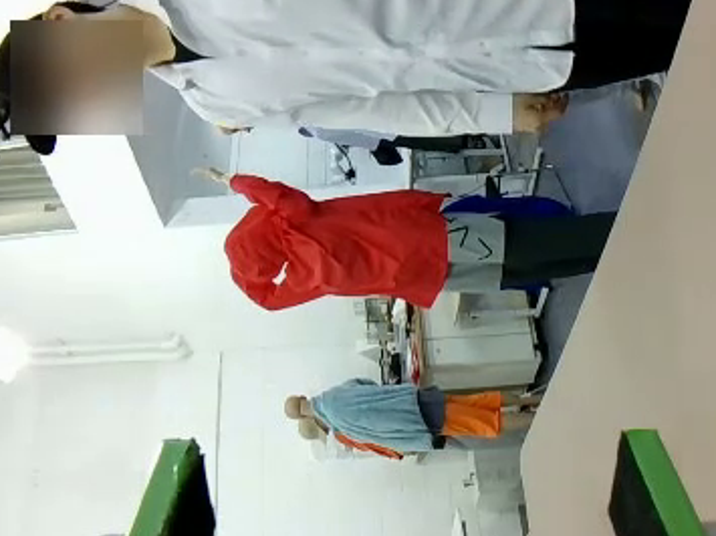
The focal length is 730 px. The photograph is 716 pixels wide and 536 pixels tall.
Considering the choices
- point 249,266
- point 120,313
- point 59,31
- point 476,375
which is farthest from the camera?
point 120,313

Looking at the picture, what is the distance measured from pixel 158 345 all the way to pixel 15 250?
168.1 centimetres

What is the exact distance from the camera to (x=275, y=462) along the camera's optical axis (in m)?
5.816

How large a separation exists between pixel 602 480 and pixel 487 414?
3.804 m

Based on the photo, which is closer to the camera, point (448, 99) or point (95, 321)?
point (448, 99)

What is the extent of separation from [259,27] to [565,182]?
10.154ft

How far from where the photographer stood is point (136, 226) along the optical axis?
14.374 ft

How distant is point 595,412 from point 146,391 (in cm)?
547.2

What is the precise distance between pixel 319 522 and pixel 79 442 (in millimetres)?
1968

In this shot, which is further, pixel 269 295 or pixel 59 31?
pixel 269 295

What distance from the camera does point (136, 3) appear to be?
3.362 ft

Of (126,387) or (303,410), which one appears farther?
(126,387)

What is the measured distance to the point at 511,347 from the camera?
4784 millimetres

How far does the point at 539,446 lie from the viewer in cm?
114.0

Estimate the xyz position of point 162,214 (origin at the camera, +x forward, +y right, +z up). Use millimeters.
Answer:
(4302, -1183, 319)

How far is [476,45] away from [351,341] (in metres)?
5.642

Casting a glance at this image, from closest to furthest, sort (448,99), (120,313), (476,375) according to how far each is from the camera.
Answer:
(448,99), (476,375), (120,313)

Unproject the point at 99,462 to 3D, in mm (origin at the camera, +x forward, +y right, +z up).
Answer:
(5187, -1972, -1464)

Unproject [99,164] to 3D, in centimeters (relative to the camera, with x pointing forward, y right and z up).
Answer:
(387.9, -144.3, 57.1)

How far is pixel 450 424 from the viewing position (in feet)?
14.929

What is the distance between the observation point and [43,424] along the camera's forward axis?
526.0 centimetres

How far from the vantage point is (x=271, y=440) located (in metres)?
5.937

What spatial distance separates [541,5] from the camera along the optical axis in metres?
0.970
